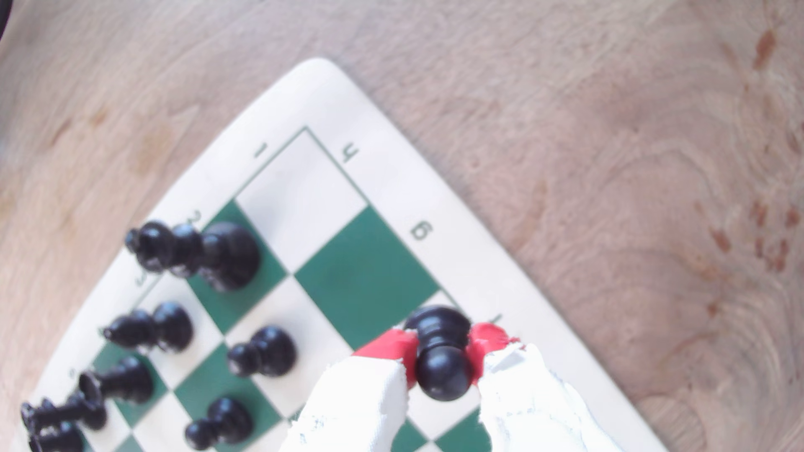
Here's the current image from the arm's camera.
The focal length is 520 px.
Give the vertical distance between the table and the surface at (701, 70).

0.0 cm

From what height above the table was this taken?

16.8 cm

